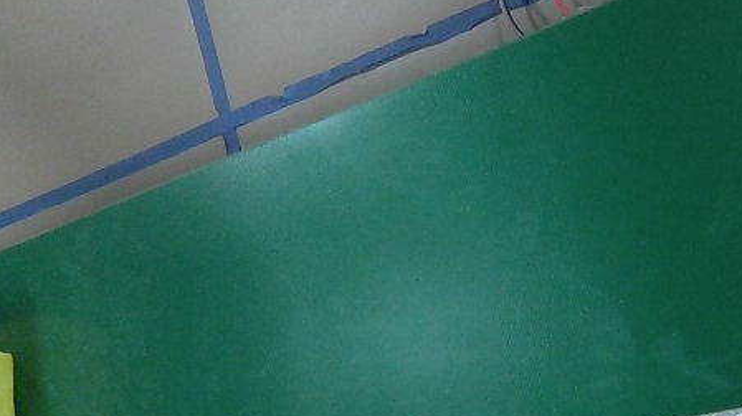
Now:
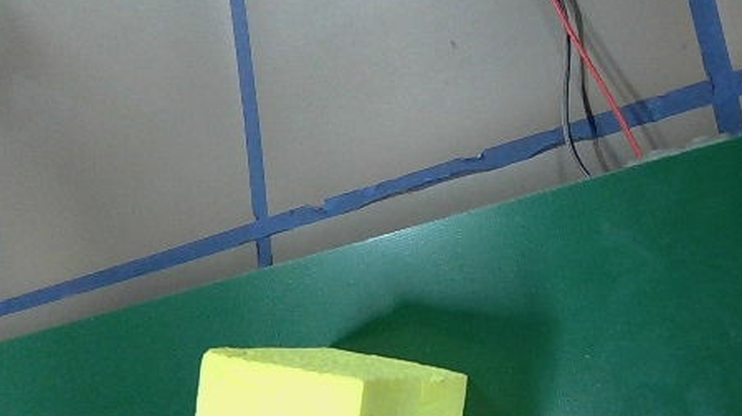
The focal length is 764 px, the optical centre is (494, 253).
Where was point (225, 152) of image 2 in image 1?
[178, 54]
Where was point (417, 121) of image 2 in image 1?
[361, 5]
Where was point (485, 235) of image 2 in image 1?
[443, 96]
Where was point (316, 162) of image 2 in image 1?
[270, 54]
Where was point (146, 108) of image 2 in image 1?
[89, 18]
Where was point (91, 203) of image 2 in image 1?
[49, 118]
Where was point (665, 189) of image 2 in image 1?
[593, 38]
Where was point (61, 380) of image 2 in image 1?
[64, 278]
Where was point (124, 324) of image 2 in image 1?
[118, 219]
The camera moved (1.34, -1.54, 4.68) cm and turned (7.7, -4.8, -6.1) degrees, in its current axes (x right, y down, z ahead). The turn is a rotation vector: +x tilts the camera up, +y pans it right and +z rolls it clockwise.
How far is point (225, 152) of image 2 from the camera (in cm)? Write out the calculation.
In image 1: (178, 54)
Lens distortion: small
With the camera's turn undone = (178, 54) rotated by (-7.7, 4.8, 6.1) degrees = (274, 137)
Disparity in x = 274 − 225 = 49 px
Pixels from centre = 274 − 494 = -220 px
Depth = (focal length × move right − pixels from centre × move ahead) ÷ disparity = (764 × 1.34 − (-220) × 4.68) ÷ 49 = (1023.76 − (-1029.6)) ÷ 49 = 2053.36 ÷ 49 = 41.9 cm
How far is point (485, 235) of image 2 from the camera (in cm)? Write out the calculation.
In image 1: (443, 96)
Lens distortion: small
With the camera's turn undone = (443, 96) rotated by (-7.7, 4.8, 6.1) degrees = (519, 200)
Disparity in y = 200 − 235 = -35 px
Pixels from centre = 200 − 253 = -53 px
Depth = (focal length × move down − pixels from centre × move ahead) ÷ disparity = (764 × (-1.54) − (-53) × 4.68) ÷ (-35) = (-1176.56 − (-248.04)) ÷ (-35) = -928.52 ÷ (-35) = 26.5 cm
